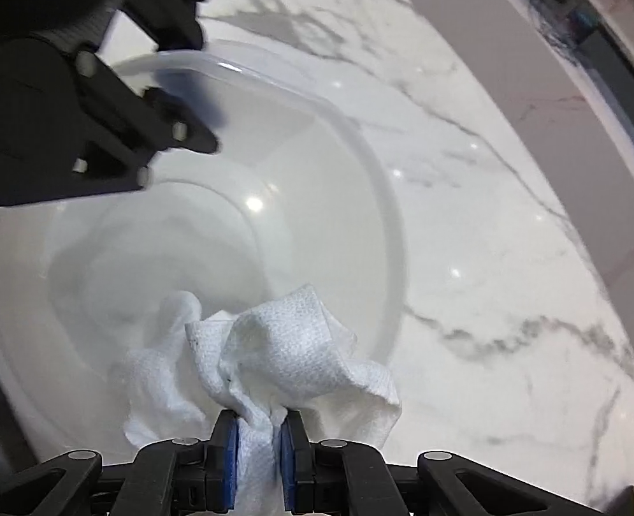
**How far away from the viewer does point (54, 506) sit?**
Measured from the camera, point (54, 506) is 2.3 inches away.

**which one closer to camera, point (534, 393) or point (460, 82)?**
Of the two, point (534, 393) and point (460, 82), the one nearest the camera is point (534, 393).

**how far away is point (64, 75) from the camera in this shot**
From the look of it, point (64, 75) is 3.4 inches from the camera.

